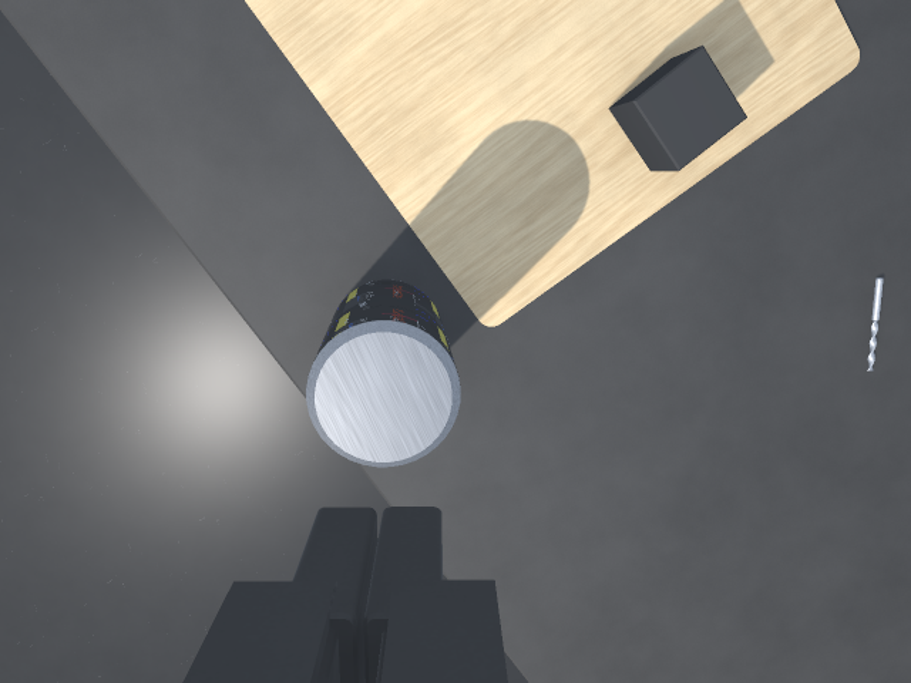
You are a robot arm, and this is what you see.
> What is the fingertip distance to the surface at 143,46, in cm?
It measures 34.9 cm.
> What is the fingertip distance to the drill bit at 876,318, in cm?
It measures 42.2 cm.
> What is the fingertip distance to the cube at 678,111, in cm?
It measures 30.7 cm.
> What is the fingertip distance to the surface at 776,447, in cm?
It measures 40.4 cm.
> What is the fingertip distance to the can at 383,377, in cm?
It measures 17.9 cm.
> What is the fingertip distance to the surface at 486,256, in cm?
It measures 30.3 cm.
